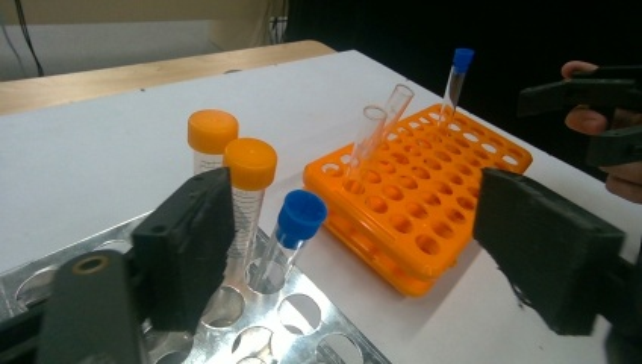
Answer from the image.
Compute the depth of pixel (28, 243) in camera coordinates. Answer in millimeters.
Maybe 211 millimeters.

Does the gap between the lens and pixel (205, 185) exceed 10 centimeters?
nope

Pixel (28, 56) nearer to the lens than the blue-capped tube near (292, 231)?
nope

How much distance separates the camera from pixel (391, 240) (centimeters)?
21.9 centimeters from the camera.

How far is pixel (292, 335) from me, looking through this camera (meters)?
The camera is 0.133 meters from pixel (292, 335).

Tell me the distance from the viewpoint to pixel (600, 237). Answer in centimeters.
Approximately 6.2 centimeters.

